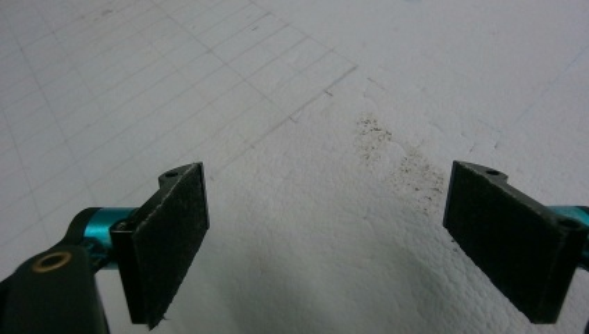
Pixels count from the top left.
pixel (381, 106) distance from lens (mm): 144
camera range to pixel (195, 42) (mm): 192
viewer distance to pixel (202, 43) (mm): 190
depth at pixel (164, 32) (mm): 203
